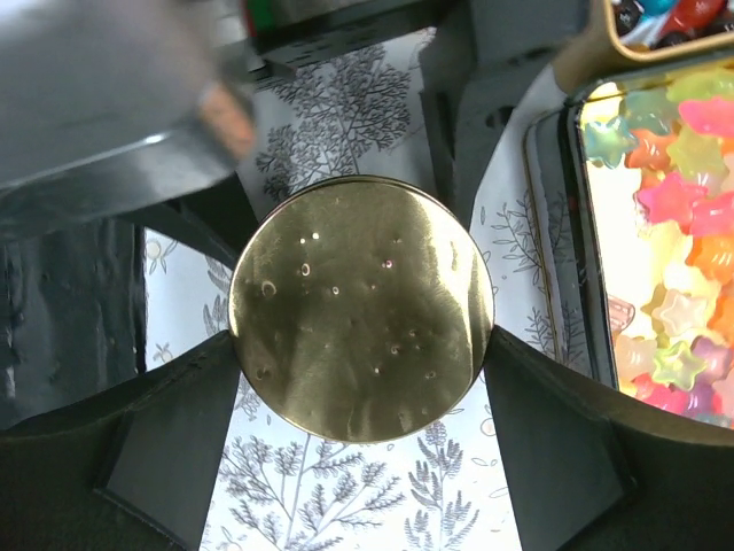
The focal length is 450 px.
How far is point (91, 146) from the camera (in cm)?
3.7
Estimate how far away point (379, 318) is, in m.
0.136
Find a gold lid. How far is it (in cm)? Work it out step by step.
Position in the image: (362, 301)
Endpoints: (313, 187), (409, 433)
Size in pixels = sqrt((409 - 313)^2 + (433 - 187)^2) = 264 px
Physical size ≈ 8.1 cm
Distance = focal length * physical size / size in pixels = 450 * 8.1 / 264 = 13.8 cm
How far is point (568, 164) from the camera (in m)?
0.145
